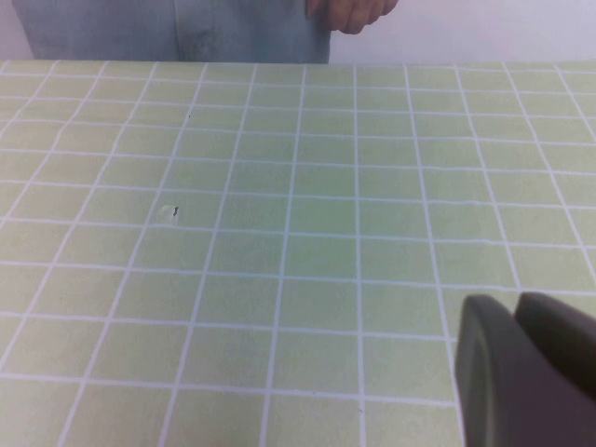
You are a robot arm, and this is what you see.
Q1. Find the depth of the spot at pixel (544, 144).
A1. It's 533 mm away.

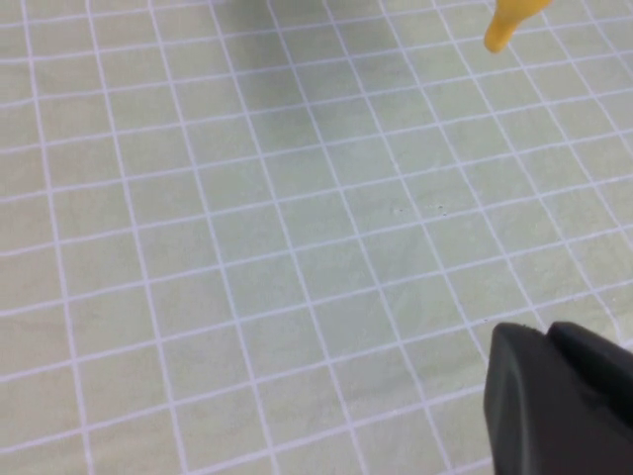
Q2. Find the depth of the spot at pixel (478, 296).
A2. It's 404 mm away.

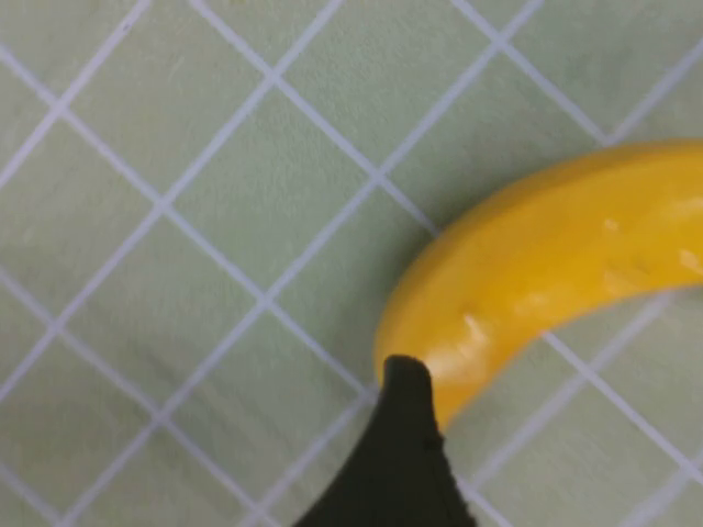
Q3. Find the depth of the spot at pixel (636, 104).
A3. It's 184 mm away.

